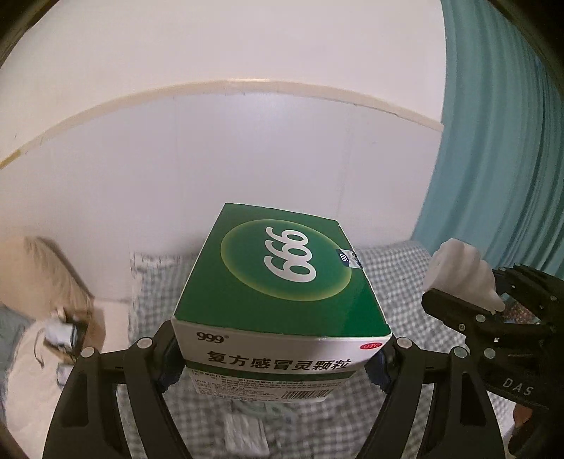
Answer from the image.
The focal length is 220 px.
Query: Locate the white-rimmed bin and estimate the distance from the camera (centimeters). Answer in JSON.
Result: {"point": null, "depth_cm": null}
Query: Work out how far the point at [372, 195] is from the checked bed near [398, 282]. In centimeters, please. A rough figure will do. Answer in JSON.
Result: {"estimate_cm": 24}
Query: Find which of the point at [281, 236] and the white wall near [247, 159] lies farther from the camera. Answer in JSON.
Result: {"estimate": "white wall near [247, 159]"}
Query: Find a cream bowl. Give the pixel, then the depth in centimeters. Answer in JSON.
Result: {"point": null, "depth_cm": null}
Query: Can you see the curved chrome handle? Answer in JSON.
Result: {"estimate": false}
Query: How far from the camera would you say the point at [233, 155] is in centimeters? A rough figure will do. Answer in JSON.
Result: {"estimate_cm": 42}
